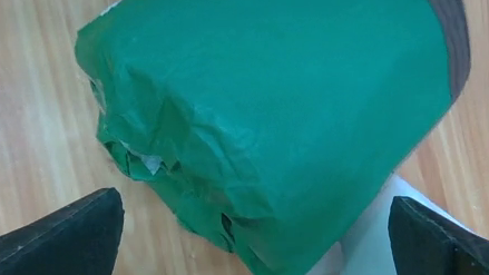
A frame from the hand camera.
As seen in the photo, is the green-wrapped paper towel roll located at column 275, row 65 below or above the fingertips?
above

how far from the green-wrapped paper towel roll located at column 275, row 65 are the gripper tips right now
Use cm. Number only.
4.3

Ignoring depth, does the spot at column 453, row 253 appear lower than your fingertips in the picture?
yes

